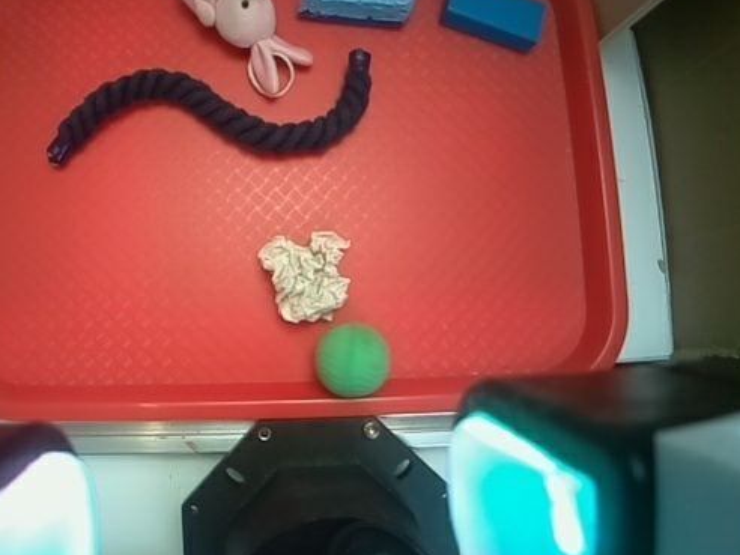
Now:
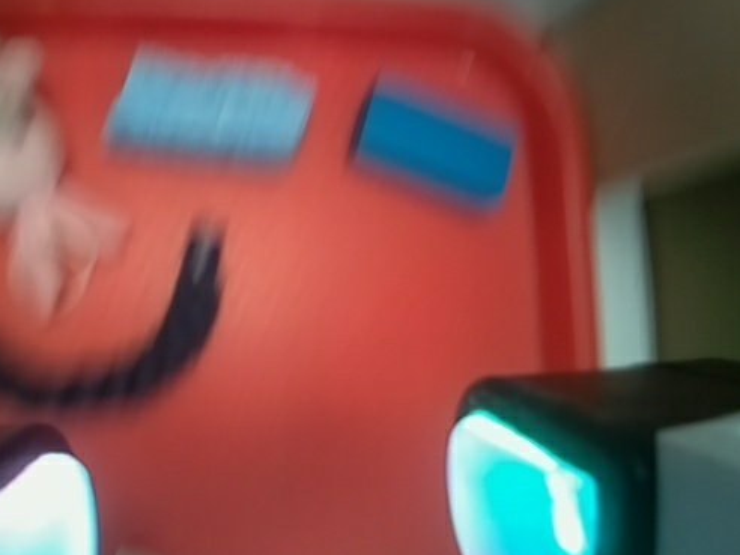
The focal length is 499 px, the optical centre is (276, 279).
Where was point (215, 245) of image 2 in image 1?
[363, 69]
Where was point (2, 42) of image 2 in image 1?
out of view
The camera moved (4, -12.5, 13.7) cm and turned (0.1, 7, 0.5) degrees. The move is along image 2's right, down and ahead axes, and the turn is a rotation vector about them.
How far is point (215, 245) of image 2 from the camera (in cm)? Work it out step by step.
In image 1: (363, 69)
Lens distortion: small
Corrected for the turn = (363, 69) rotated by (-0.1, -7, -0.5) degrees = (299, 72)
Disparity in y = 72 - 245 = -173 px
Pixels from centre = 72 - 279 = -207 px
Depth = (focal length × move down - pixels from centre × move ahead) / disparity = (499 × (-12.5) - (-207) × 13.7) / (-173) = (-6237.5 - (-2835.9)) / (-173) = -3401.6 / (-173) = 19.7 cm
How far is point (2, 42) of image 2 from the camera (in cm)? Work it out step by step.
In image 1: out of view, so can't triangulate
Depth by eye ≈ 18.5 cm
